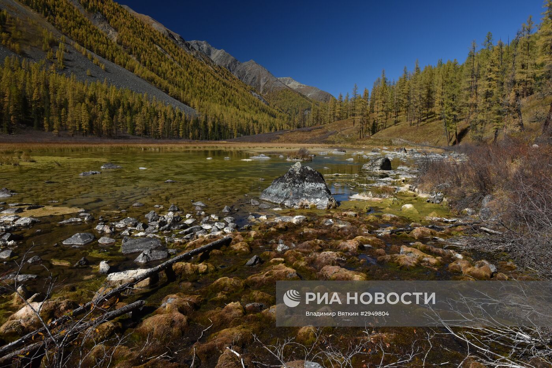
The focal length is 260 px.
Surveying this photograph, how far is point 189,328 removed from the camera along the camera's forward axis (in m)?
4.04

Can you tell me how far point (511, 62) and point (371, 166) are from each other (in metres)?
45.7

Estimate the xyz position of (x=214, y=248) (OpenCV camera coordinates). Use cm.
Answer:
(-174, 182, 719)

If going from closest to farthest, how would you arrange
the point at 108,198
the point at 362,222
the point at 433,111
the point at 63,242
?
the point at 63,242, the point at 362,222, the point at 108,198, the point at 433,111

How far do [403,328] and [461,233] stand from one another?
231 inches

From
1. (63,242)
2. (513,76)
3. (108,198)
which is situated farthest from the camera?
(513,76)

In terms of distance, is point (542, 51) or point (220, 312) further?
point (542, 51)

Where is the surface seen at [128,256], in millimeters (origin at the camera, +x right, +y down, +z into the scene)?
(-3933, 1943, 6828)

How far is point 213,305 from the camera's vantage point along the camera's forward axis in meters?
4.69

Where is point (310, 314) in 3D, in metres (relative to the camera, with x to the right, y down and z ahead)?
(0.58, 2.20, 4.32)

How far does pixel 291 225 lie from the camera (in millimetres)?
9461

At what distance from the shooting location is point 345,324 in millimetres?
4059

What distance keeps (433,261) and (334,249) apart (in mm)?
2381

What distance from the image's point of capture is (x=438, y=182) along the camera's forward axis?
14383 mm

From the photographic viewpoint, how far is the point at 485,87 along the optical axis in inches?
1719

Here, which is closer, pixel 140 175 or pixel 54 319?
pixel 54 319

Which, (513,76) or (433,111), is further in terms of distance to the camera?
(433,111)

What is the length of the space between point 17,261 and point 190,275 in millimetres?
4280

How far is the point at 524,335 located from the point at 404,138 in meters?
78.0

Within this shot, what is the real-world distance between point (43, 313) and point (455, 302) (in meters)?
6.85

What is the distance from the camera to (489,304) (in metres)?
3.78

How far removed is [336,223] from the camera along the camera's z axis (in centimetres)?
957

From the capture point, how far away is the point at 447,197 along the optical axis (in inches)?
493
